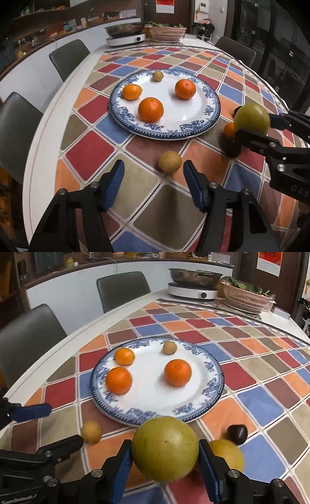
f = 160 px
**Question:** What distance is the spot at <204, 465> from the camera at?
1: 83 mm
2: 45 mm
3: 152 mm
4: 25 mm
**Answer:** 1

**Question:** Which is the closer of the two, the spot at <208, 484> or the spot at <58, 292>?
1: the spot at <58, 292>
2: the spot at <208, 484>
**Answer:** 2

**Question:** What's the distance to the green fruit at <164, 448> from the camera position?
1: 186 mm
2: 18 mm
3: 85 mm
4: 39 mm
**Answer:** 3

